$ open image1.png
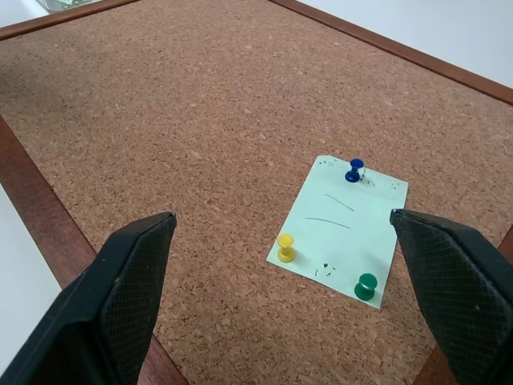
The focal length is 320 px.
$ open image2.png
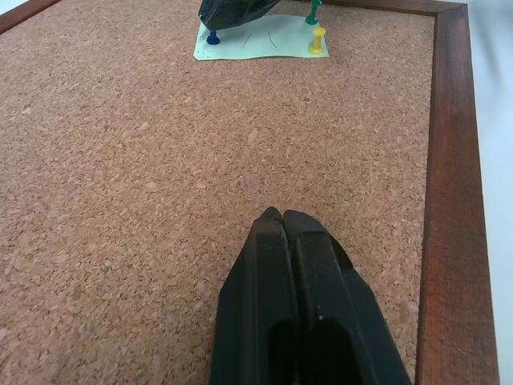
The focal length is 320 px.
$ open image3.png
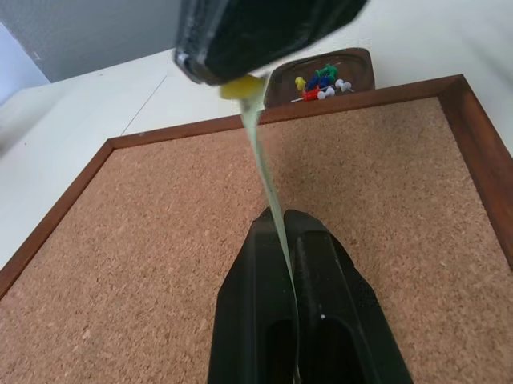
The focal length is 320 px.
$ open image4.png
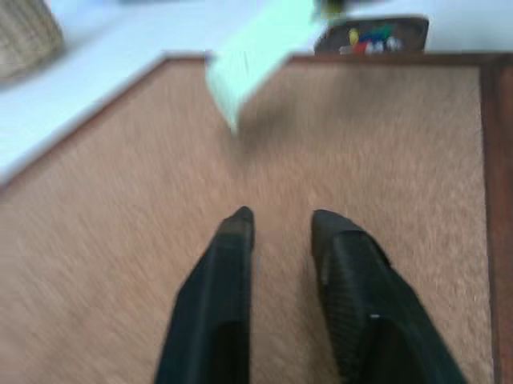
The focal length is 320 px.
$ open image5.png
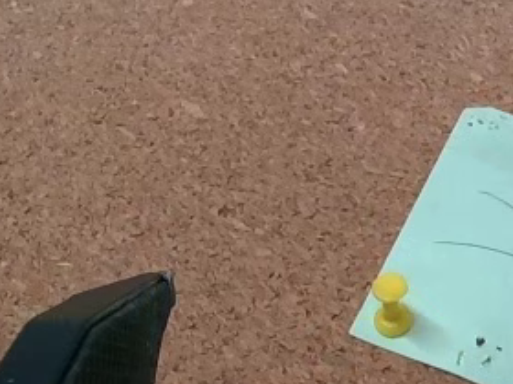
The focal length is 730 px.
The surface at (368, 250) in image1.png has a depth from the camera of one hundred forty-four millimetres.
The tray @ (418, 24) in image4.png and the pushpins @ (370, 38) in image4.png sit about fifty-two millimetres from each other.
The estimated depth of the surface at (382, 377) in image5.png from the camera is one hundred thirty-four millimetres.
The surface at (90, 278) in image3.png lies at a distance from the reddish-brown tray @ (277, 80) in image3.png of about two hundred sixteen millimetres.
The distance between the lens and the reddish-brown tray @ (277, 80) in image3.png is two hundred eighty-three millimetres.
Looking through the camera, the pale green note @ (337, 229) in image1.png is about one hundred fifty millimetres away.
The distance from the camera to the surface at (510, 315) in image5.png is one hundred thirty-nine millimetres.
